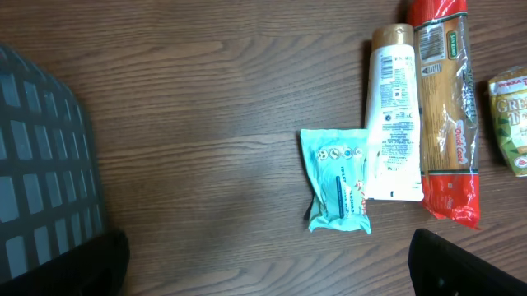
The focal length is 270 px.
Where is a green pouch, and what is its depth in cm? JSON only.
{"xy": [512, 111], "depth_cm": 33.9}
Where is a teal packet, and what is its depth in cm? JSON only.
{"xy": [338, 179], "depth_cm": 31.7}
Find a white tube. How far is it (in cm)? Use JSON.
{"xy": [392, 115], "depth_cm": 32.0}
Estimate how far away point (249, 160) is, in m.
0.336
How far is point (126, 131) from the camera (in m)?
0.320
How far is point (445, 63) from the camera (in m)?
0.310
